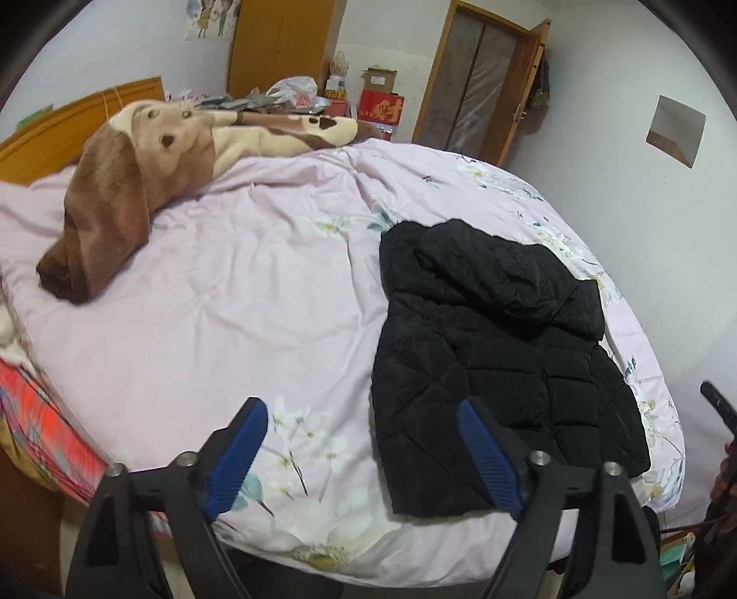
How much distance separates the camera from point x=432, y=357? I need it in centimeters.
34.6 cm

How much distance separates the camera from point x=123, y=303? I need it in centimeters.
34.1 cm

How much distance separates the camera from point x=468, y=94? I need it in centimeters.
215.9 cm

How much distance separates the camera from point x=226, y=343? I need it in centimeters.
34.8 cm

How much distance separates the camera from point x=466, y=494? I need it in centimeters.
23.6 cm

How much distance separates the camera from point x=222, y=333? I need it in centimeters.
35.9 cm

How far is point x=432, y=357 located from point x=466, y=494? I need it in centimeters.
17.1 cm

